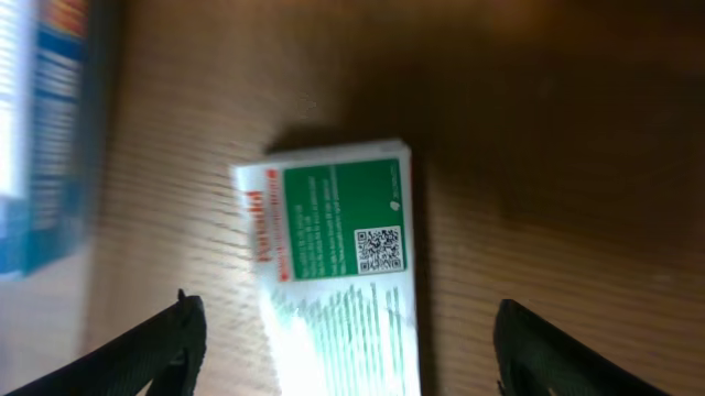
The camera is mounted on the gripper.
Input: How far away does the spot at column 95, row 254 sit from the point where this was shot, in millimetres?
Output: 144 mm.
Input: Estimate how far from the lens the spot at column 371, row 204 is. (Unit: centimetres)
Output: 10.1 cm.
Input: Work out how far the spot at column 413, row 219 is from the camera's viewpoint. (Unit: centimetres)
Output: 12.7 cm.
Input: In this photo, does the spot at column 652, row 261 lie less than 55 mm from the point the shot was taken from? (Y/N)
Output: N.
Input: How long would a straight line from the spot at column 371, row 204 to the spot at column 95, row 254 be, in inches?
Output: 4.7 in.
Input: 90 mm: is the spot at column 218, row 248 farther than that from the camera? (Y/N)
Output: Y.
